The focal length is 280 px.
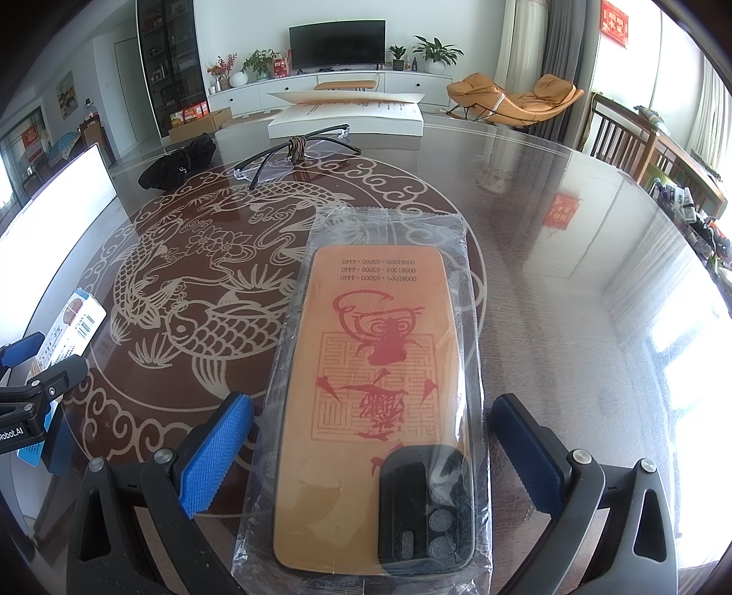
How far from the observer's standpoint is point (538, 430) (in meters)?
0.078

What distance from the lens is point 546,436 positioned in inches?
2.93

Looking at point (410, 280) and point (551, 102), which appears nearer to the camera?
point (410, 280)

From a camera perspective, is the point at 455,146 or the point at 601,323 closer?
the point at 601,323

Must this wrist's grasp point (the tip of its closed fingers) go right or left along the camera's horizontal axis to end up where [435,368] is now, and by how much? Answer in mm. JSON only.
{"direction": "right", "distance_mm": 23}

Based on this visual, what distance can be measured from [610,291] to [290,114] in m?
0.431

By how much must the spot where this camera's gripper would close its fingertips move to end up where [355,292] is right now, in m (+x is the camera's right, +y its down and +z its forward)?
(-0.008, -0.046, 0.001)

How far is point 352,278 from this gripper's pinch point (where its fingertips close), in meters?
0.054

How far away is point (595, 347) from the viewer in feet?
0.425

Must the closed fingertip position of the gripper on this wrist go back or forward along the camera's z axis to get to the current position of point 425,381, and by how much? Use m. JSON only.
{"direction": "back", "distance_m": 0.031}

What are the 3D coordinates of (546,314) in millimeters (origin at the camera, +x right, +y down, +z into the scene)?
(104, 1, 144)

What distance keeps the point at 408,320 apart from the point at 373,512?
0.076 meters

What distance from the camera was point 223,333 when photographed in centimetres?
13.6

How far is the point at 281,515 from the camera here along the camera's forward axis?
0.072 metres

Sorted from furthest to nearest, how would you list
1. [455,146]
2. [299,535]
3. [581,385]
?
[455,146]
[581,385]
[299,535]

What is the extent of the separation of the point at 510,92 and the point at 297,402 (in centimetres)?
273.9

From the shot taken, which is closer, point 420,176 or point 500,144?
point 420,176

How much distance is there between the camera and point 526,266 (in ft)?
0.550

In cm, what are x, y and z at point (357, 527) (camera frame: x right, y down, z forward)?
(-0.4, 6.8, 7.0)

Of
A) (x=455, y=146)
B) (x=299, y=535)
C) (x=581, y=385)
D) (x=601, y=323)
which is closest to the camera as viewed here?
(x=299, y=535)

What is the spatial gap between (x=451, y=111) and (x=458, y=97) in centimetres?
49.5

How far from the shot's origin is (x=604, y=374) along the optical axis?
0.119m

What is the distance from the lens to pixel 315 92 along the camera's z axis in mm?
314

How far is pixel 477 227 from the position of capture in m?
0.190

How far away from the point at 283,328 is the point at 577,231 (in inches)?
9.99

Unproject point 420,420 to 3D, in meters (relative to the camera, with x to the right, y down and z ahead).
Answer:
(0.017, 0.036, 0.090)

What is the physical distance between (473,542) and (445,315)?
0.093 metres
